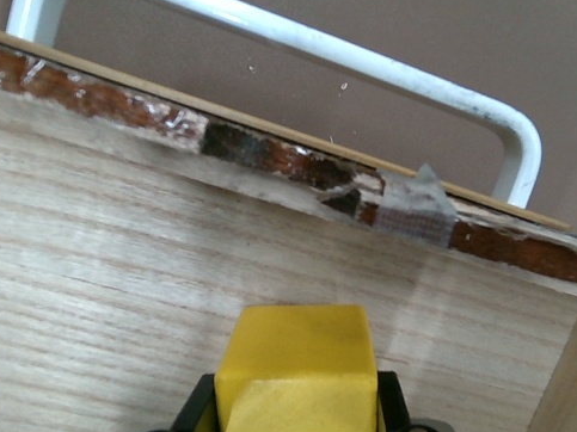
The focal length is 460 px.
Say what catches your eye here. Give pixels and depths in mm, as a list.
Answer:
- block [295, 401]: 137 mm
- white handle [290, 39]: 137 mm
- pale drawer floor [88, 250]: 172 mm

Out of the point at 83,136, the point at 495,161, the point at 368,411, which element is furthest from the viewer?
the point at 495,161

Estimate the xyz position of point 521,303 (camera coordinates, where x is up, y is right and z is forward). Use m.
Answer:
(-0.037, 0.098, 0.186)

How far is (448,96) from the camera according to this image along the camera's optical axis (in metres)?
0.141

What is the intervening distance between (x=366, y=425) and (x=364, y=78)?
0.350 ft

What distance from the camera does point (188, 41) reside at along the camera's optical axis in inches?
10.37

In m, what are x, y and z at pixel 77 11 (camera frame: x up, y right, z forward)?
(0.109, -0.112, 0.258)

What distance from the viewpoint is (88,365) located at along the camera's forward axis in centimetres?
17.9

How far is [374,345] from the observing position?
18.6 centimetres

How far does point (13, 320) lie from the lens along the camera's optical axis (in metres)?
0.174

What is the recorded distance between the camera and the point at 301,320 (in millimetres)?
169

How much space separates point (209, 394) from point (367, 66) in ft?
0.365

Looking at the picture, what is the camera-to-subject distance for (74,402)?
0.596 ft

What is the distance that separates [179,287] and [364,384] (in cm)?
7.9

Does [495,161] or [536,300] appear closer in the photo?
[536,300]

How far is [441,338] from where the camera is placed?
0.615ft

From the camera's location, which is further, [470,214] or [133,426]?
[133,426]

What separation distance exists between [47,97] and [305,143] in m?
0.058
